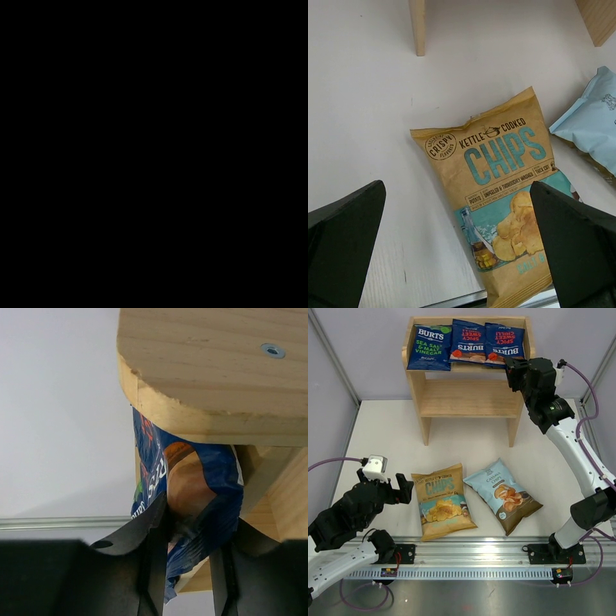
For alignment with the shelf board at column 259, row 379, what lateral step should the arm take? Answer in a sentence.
I need to move sideways to line up with the shelf board at column 259, row 379, and the move is 0.025 metres to the right.

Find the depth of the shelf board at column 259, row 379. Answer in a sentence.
The shelf board at column 259, row 379 sits 0.084 metres from the camera.

